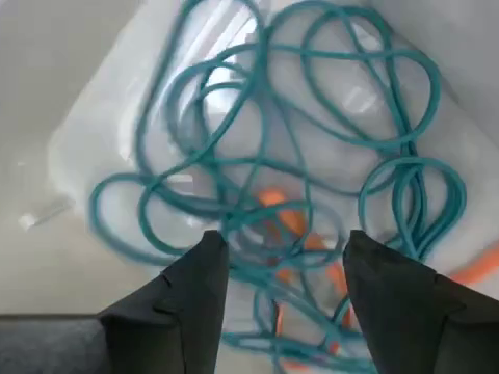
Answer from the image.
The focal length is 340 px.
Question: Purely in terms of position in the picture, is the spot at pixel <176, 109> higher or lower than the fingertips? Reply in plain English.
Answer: In the picture, the spot at pixel <176, 109> appears higher than the fingertips.

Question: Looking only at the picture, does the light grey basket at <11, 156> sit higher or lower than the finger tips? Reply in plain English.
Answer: The light grey basket at <11, 156> is higher in the picture.

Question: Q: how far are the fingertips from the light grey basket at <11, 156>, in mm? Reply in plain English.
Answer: About 106 millimetres.

